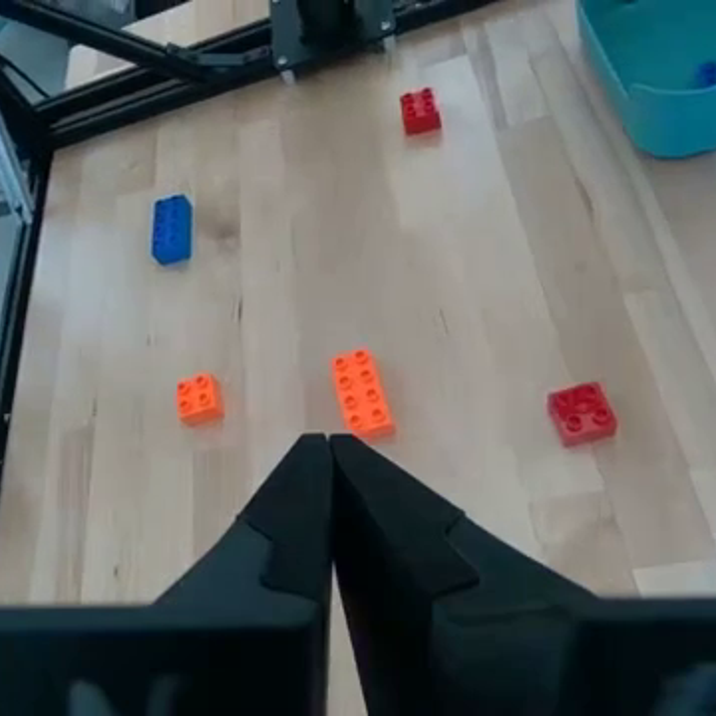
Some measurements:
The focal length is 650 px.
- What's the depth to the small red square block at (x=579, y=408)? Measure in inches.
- approx. 16.2 inches
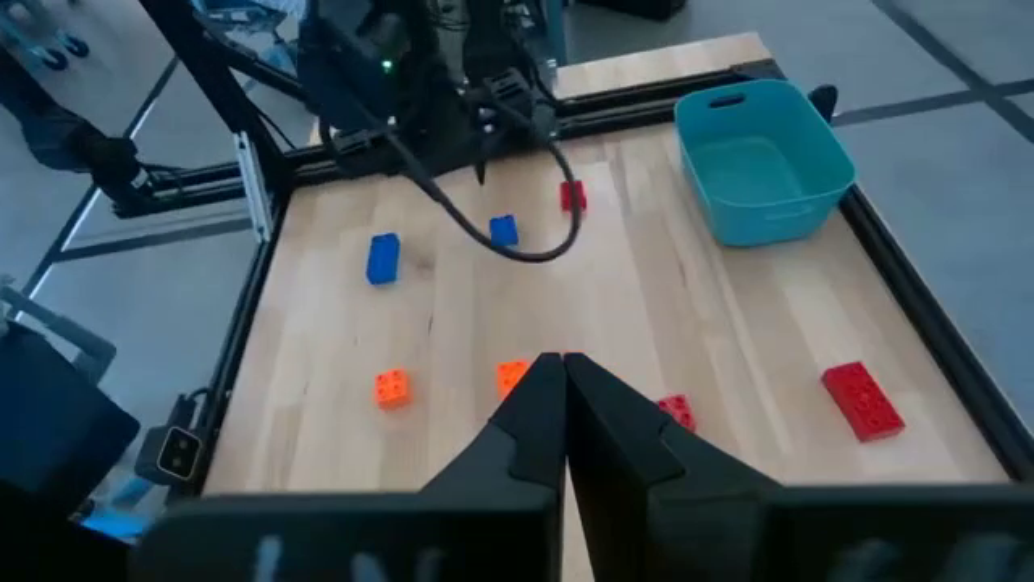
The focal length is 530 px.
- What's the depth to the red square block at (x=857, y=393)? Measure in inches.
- approx. 17.8 inches
